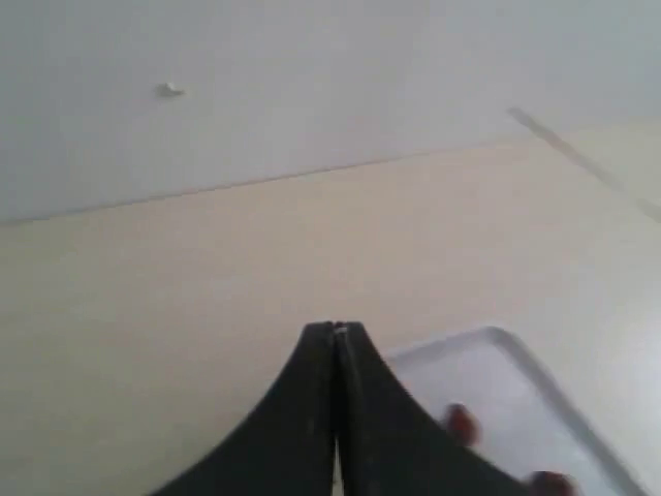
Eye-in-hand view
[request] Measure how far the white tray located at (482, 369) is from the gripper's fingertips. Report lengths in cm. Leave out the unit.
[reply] 36.2
